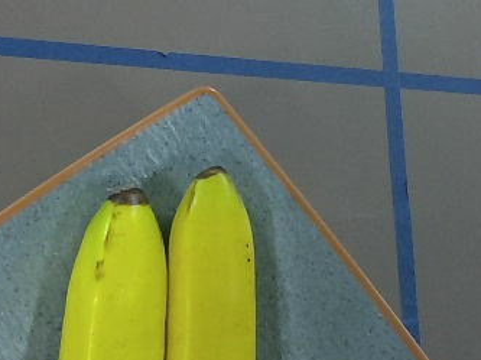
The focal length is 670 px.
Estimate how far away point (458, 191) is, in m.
0.393
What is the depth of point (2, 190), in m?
0.325
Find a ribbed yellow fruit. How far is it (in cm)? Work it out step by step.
Position in the image: (110, 359)
Edge pixels: (62, 342), (164, 345)
Span in pixels = sqrt((164 - 62)**2 + (345 - 342)**2) = 102 px
Actual span ~ 3.8 cm
Distance = focal length * actual span / span in pixels = 670 * 3.8 / 102 = 25.0 cm
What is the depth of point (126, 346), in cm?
24.5
